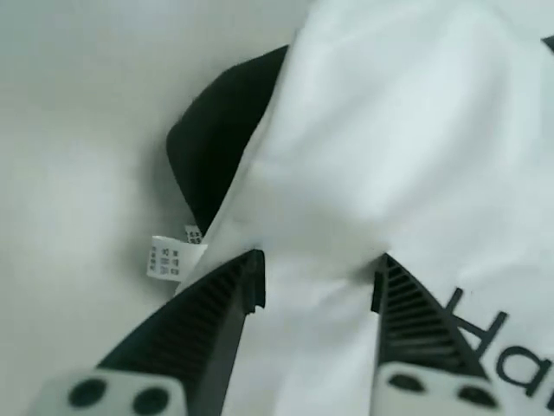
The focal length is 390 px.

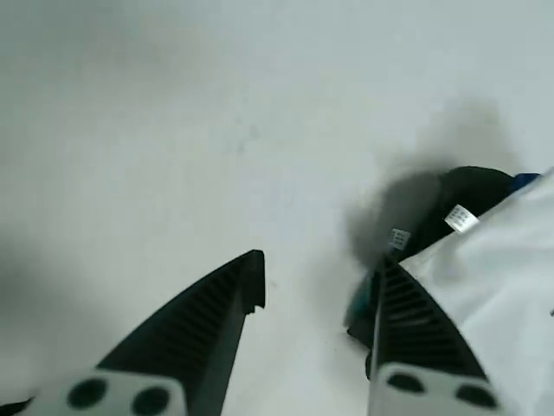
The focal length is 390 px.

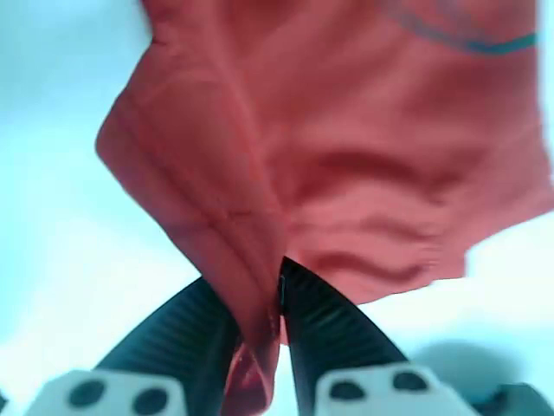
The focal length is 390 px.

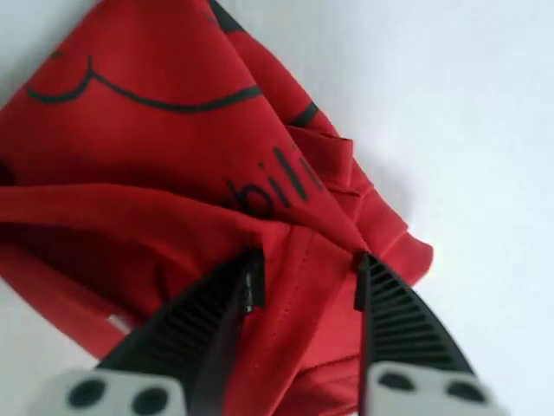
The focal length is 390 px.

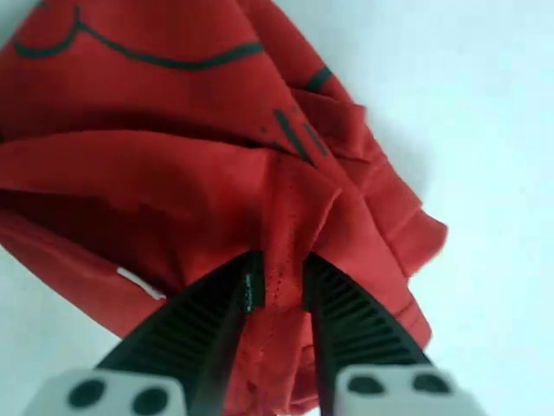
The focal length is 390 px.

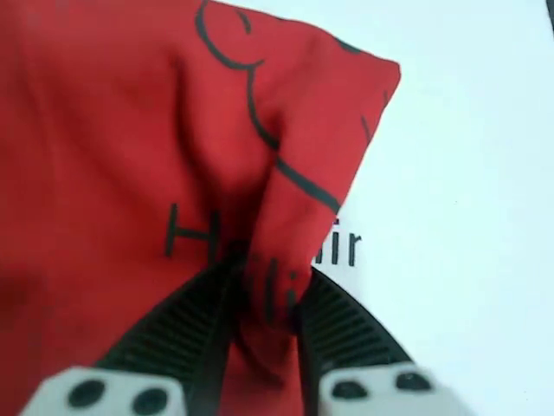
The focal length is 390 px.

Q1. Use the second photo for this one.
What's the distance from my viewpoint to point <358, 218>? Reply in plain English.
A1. I'd say 295 mm.

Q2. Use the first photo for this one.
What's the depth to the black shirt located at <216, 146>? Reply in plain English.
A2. That's 140 mm.

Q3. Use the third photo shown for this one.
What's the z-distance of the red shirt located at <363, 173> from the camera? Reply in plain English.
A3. It's about 166 mm away.

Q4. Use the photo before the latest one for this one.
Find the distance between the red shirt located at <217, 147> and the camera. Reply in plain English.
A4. Estimated at 128 mm.

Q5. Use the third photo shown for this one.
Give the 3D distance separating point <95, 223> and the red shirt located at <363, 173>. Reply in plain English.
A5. My estimate is 116 mm.

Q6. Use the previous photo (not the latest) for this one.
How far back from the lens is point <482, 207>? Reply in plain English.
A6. About 155 mm from the camera.

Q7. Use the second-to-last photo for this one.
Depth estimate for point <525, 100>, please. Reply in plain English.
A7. I'd estimate 140 mm.

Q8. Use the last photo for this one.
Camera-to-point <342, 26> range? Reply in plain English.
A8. Around 233 mm.

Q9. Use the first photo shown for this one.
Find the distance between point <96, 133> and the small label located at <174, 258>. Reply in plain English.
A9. Straight line: 65 mm.

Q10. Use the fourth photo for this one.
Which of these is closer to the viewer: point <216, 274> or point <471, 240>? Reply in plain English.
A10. Point <216, 274> is the nearer one.

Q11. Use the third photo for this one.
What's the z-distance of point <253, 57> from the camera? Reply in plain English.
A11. The camera is 146 mm from point <253, 57>.

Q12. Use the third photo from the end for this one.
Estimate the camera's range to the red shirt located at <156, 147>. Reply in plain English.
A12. Estimated at 135 mm.

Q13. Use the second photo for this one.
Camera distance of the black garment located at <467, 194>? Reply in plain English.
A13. Roughly 268 mm from the viewpoint.

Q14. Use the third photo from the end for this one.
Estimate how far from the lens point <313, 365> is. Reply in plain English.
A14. Looks like 152 mm.

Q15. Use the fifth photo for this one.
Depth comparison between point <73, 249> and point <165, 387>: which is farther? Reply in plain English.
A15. That would be point <73, 249>.

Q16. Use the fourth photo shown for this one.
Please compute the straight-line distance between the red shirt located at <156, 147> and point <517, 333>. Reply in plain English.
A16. It's about 176 mm.

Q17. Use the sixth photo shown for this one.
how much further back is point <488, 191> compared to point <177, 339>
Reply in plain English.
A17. It's 169 mm farther away.

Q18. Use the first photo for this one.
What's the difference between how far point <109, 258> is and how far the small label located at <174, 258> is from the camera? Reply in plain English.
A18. Point <109, 258> is farther by 26 mm.

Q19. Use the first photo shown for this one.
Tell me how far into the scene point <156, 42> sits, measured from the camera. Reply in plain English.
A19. Point <156, 42> sits about 162 mm away.

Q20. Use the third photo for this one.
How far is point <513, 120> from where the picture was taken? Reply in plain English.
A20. Close to 166 mm.

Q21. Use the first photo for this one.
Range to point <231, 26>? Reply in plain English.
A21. Approximately 162 mm.

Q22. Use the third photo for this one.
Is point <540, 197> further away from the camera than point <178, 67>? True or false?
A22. true

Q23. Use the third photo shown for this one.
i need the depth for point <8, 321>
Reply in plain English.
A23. Looks like 177 mm.

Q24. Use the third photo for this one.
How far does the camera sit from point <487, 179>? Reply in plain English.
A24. 175 mm.

